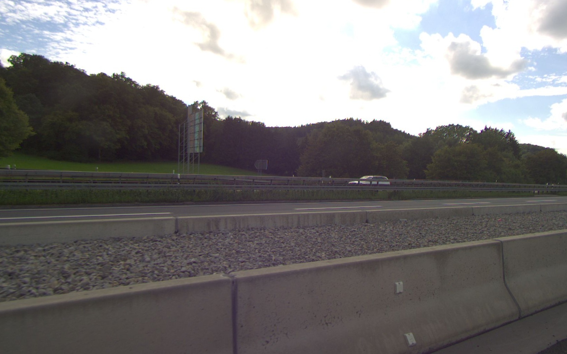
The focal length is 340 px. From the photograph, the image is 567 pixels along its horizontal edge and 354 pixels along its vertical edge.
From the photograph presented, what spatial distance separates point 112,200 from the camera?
54.7ft

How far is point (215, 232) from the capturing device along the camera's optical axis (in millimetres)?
4514

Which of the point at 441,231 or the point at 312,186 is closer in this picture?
the point at 441,231

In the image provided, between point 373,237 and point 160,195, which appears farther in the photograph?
point 160,195

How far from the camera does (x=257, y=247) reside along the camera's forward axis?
154 inches

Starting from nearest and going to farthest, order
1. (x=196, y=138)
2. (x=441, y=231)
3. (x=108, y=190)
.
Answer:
(x=441, y=231), (x=108, y=190), (x=196, y=138)

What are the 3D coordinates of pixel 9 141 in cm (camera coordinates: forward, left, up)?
(3346, 2761, 342)

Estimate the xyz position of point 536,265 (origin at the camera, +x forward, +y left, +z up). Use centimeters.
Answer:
(460, -344, -116)

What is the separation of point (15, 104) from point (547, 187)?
66.3 metres

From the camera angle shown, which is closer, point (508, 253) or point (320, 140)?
point (508, 253)

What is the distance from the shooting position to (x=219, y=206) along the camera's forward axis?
15770mm

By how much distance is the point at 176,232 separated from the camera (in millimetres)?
4471

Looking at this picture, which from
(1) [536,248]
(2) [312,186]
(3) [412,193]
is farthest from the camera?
(3) [412,193]

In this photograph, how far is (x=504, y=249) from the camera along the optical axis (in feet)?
13.6

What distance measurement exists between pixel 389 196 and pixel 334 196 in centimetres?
583

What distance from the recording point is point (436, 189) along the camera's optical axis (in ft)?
103

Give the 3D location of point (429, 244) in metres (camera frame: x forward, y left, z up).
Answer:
(4.49, -1.94, -0.86)

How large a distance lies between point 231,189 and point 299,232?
1612cm

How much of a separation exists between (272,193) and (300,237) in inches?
681

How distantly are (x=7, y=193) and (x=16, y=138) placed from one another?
25.1 meters

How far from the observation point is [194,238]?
417 centimetres

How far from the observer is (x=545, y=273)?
463 cm

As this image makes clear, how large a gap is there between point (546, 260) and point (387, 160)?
57.0m
